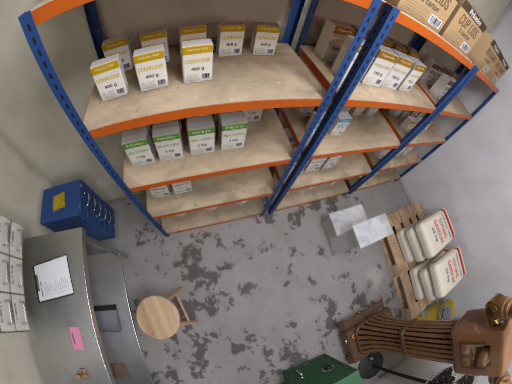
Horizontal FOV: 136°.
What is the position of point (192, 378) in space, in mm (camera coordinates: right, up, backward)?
(-520, -1528, -1248)

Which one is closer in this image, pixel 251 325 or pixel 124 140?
pixel 124 140

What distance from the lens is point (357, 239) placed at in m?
1.470

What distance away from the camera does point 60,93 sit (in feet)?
1.180

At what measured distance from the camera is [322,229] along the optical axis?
2003 mm

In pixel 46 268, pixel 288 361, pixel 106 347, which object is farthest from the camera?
pixel 288 361

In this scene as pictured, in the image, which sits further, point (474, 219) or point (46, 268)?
point (474, 219)

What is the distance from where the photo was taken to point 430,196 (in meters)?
2.034

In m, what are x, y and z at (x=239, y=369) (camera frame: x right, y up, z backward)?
(-0.135, -1.457, -1.350)

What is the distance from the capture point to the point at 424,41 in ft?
2.959

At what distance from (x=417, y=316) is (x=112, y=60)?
3150mm

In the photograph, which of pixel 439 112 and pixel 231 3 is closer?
pixel 231 3

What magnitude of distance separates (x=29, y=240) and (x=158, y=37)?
1.361 metres

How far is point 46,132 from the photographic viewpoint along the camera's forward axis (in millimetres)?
829

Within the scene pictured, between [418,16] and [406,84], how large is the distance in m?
0.503

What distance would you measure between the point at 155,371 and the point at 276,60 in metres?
2.283

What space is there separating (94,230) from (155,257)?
57.0 cm

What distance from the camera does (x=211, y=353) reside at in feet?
4.531

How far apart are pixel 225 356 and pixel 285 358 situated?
1.661 feet

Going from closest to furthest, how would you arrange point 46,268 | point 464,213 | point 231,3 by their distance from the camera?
1. point 231,3
2. point 46,268
3. point 464,213

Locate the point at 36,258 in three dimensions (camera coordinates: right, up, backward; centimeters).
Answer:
(-128.8, -39.0, -75.0)

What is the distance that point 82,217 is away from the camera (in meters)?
1.129

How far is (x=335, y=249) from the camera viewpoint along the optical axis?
1829mm
